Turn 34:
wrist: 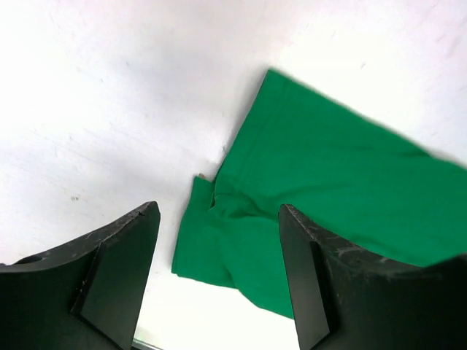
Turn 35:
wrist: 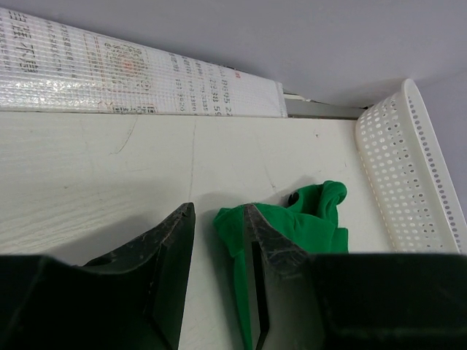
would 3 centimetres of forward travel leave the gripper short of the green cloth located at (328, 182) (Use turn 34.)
yes

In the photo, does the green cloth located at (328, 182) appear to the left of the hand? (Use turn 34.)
no

